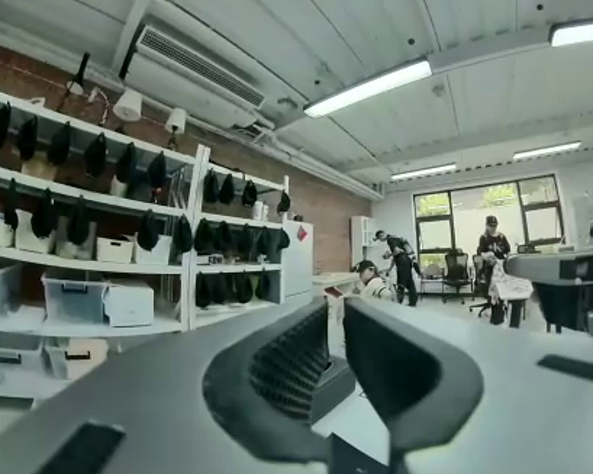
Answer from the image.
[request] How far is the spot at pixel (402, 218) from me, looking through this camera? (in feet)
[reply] approximately 17.9 feet
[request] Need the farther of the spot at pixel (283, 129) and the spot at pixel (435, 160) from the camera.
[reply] the spot at pixel (435, 160)
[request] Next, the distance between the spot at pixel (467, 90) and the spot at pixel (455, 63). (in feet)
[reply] approximately 2.7 feet
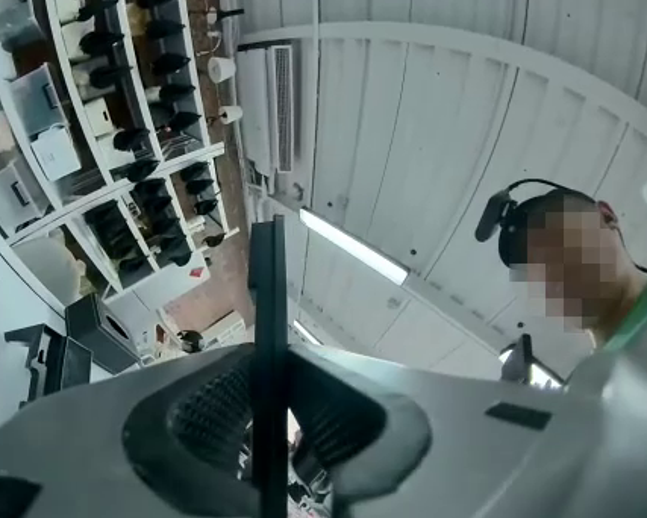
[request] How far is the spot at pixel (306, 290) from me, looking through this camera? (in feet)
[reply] approximately 14.5 feet
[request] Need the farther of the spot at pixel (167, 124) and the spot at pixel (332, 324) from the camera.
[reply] the spot at pixel (332, 324)
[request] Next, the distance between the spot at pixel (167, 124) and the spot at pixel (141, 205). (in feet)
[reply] approximately 2.5 feet
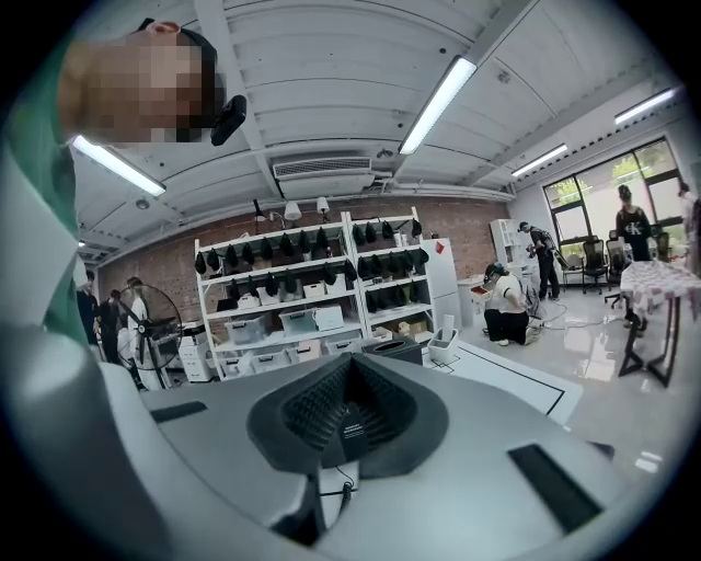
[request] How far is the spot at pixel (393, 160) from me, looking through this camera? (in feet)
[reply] approximately 8.1 feet
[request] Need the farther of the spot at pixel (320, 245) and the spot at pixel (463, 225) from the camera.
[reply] the spot at pixel (463, 225)
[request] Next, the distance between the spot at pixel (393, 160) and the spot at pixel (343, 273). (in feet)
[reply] approximately 7.1 feet
